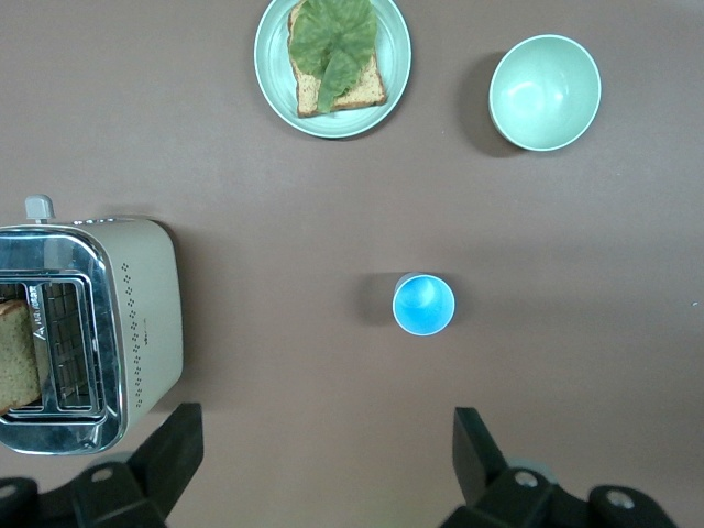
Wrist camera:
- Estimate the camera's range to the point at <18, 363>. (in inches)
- Roughly 17.3 in.
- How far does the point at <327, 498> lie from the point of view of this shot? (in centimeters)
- 66.8 cm from the camera.
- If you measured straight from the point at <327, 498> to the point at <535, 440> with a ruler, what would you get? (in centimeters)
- About 33.5 cm.
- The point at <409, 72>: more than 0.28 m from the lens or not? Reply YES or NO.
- YES
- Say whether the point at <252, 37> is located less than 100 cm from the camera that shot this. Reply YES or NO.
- YES
